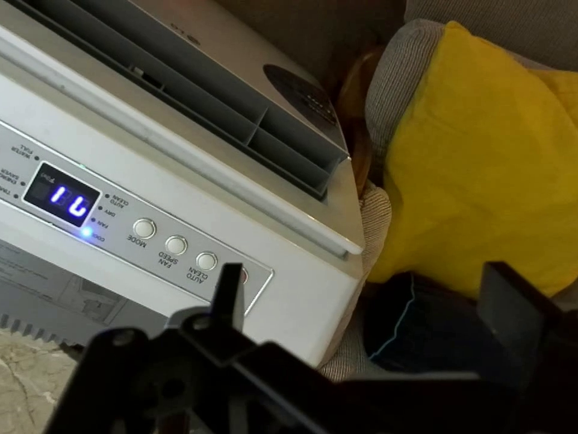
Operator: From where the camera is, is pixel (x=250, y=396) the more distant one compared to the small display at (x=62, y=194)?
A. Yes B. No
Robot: B. No
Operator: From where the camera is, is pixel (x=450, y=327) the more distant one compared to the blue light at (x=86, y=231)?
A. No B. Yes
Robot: B. Yes
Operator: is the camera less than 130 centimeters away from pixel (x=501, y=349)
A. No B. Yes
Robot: B. Yes
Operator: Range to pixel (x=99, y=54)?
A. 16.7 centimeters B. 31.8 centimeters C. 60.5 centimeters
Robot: B. 31.8 centimeters
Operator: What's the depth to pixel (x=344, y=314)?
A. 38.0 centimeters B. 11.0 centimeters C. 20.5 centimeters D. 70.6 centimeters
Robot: A. 38.0 centimeters
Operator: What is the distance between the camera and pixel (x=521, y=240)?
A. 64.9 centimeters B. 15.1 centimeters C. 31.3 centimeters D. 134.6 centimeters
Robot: A. 64.9 centimeters
